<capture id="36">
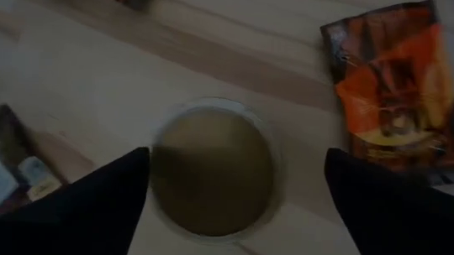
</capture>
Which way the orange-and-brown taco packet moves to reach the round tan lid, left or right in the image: left.
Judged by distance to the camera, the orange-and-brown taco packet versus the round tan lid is farther.
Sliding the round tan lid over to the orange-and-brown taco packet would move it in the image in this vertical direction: up.
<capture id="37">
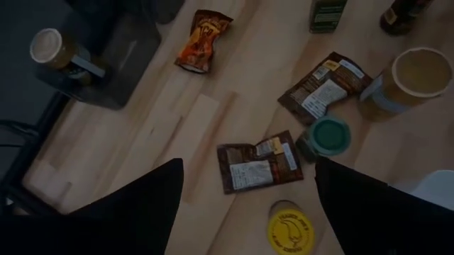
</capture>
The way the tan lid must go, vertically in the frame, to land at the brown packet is down.
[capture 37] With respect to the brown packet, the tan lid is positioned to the left in the frame.
